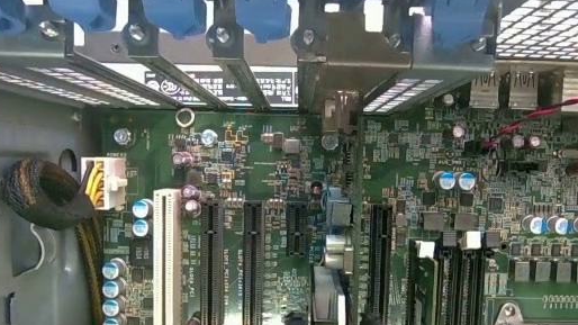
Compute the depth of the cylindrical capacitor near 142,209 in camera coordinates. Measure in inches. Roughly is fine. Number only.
8

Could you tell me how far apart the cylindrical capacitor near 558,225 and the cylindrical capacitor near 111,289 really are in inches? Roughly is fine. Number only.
8

